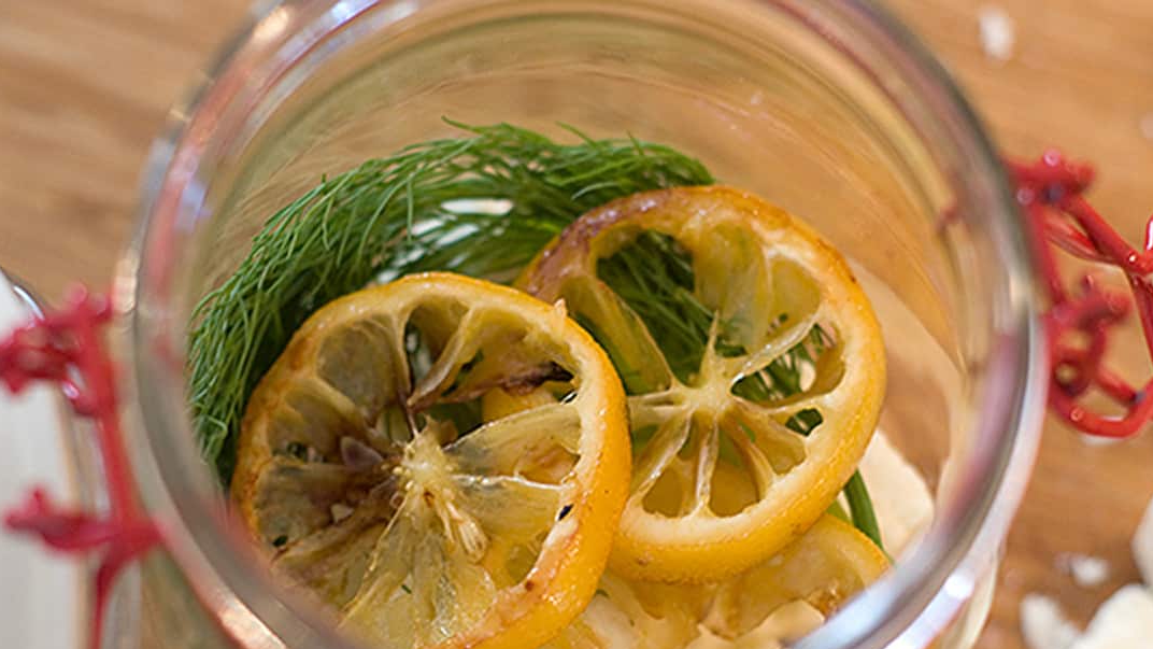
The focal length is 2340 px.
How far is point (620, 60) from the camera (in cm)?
33.0
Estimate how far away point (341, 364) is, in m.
0.306
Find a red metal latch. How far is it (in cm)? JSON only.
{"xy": [96, 401], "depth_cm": 26.6}
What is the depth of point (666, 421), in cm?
30.7
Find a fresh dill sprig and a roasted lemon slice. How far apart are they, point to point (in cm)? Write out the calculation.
Fresh dill sprig: pixel (456, 233), depth ≈ 33.9 cm
Roasted lemon slice: pixel (696, 624), depth ≈ 30.9 cm
Offset in the image plane ≈ 6.4 cm
Depth offset = 33.9 − 30.9 = 3.0 cm
Total distance = √(offset in the image plane² + depth offset²) = √(6.4² + 3.0²) = 7.1 cm
